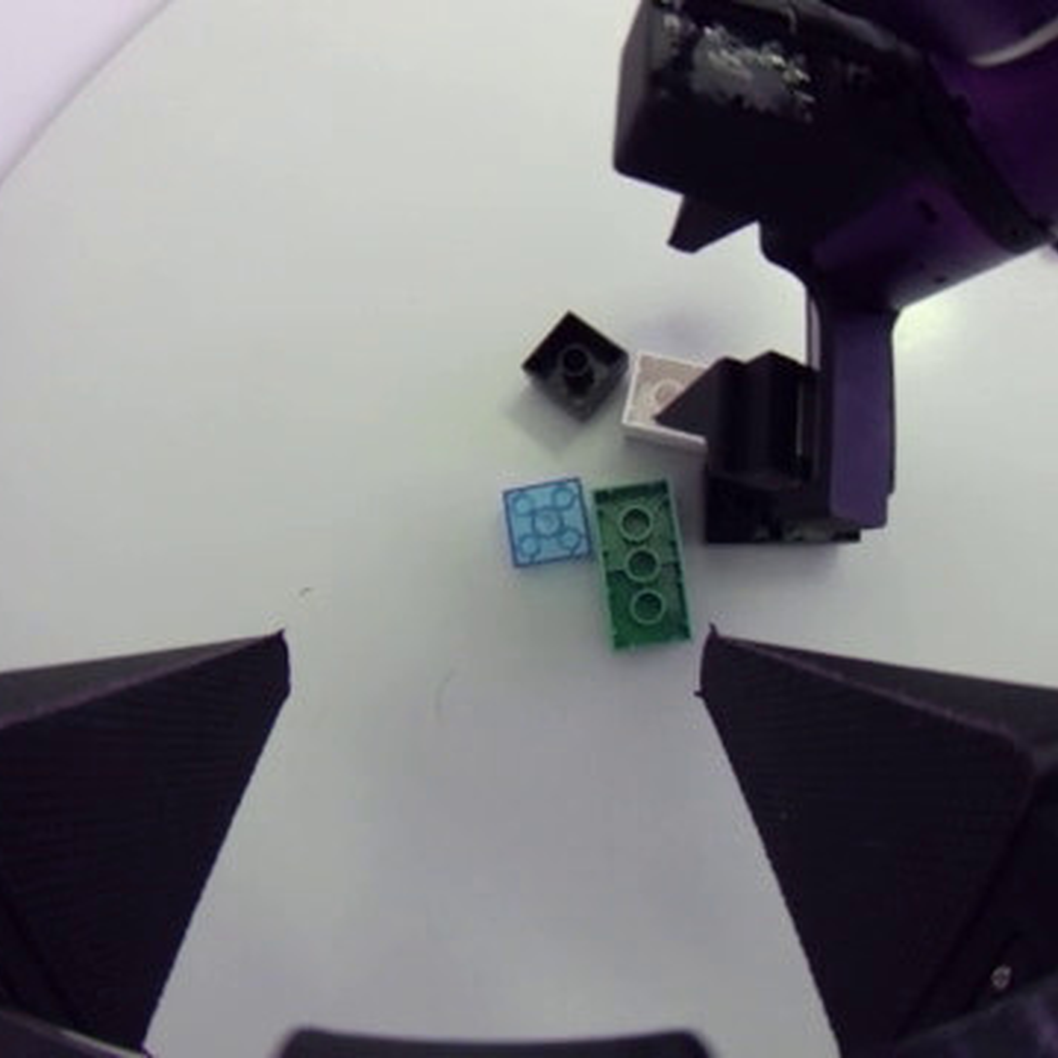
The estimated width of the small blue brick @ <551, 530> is 30 mm.
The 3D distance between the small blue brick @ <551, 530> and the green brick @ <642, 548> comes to 36 mm.
